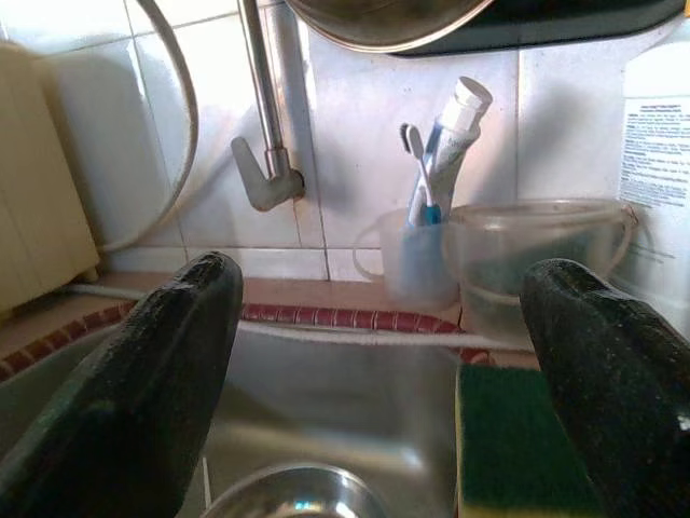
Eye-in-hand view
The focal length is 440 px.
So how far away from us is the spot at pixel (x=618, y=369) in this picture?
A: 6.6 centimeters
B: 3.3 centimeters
A
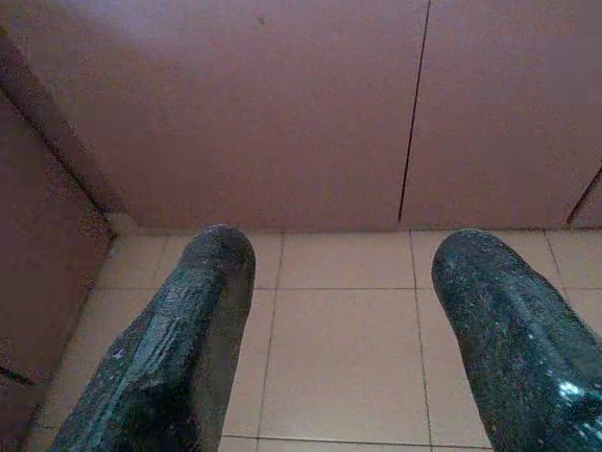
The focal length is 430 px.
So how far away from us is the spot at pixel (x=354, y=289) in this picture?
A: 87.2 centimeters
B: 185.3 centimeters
A
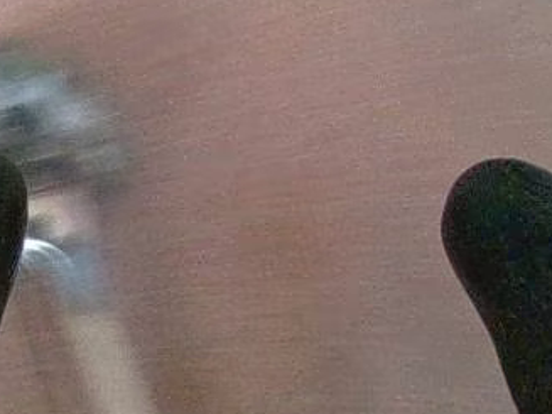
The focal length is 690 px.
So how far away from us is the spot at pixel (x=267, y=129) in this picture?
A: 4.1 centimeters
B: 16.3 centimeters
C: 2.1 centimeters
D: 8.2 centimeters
B
